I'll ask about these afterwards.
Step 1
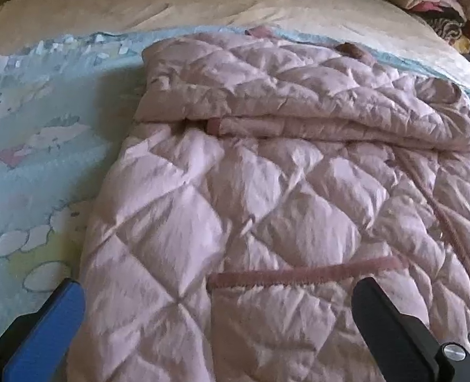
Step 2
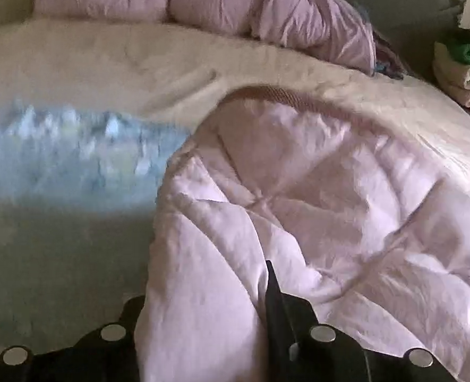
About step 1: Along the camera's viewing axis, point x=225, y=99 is 298 millimeters out.
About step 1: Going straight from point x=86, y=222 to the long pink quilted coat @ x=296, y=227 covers 164 millimeters.
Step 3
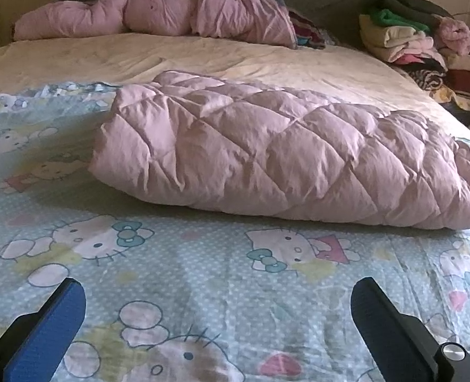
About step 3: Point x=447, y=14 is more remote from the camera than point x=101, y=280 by 1287 millimeters.
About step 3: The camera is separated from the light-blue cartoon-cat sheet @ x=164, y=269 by 282 millimeters.
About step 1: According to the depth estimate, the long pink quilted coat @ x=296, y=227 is 230 millimeters from the camera.
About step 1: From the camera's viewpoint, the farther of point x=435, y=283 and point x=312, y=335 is point x=435, y=283.
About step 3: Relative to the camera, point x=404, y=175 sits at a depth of 342 millimeters.
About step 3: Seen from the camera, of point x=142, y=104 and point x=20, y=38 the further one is point x=20, y=38.
